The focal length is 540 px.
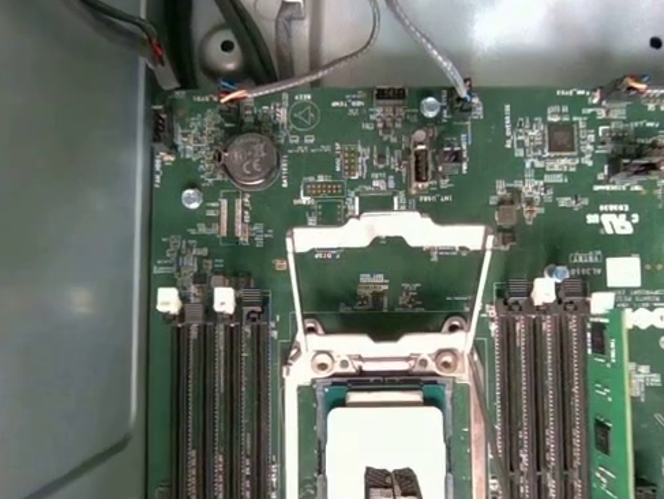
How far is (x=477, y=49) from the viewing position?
0.23 meters

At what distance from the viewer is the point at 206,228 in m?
0.21

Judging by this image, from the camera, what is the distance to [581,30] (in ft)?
0.75

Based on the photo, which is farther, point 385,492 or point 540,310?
point 540,310

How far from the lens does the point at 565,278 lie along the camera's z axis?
0.639 ft

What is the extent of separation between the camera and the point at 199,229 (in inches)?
8.47

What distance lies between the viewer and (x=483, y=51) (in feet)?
0.76

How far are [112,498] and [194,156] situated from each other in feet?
0.42

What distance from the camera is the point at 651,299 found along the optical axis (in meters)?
0.20

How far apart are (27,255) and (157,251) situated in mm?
74

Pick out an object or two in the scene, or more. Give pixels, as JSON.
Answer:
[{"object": "cpu cover", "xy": [386, 233]}]

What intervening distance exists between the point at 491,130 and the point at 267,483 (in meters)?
0.16

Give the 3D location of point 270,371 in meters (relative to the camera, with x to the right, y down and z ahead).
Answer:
(-0.023, 0.047, 0.206)

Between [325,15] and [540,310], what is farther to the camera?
[325,15]

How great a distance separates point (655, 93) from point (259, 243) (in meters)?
0.17

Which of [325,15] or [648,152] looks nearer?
[648,152]

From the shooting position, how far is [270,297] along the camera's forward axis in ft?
0.69

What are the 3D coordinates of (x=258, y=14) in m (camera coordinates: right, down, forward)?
(-0.032, -0.103, 0.241)
